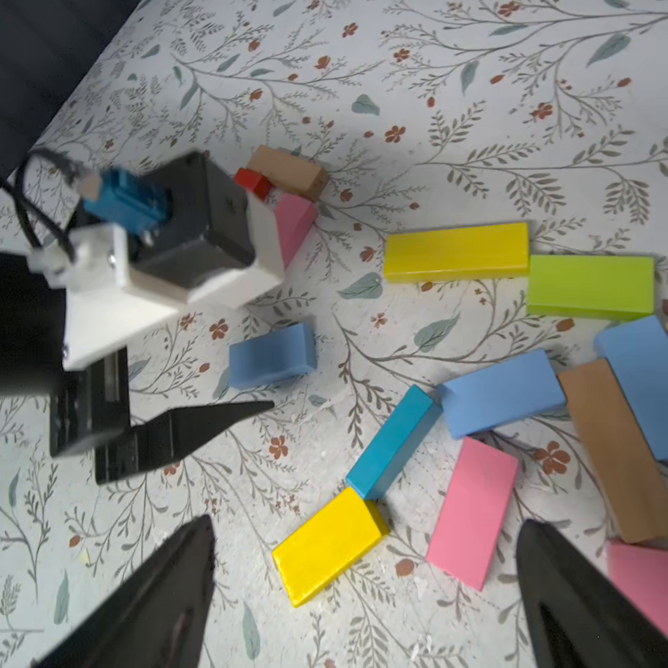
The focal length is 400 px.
(1) If the light blue block seen at (x=656, y=383) rolls and bumps the yellow block seen at (x=345, y=527), does the yellow block seen at (x=345, y=527) get pushed right or left as the camera sees it?
Solution: left
(2) To shift a zoomed-in viewing window from the light blue block seen at (x=656, y=383) over to the pink block seen at (x=461, y=549), would the window move right or left?
Solution: left
(3) If the yellow block seen at (x=345, y=527) and the pink block seen at (x=461, y=549) swapped places, would the yellow block seen at (x=345, y=527) end up farther left in the picture?
Solution: no
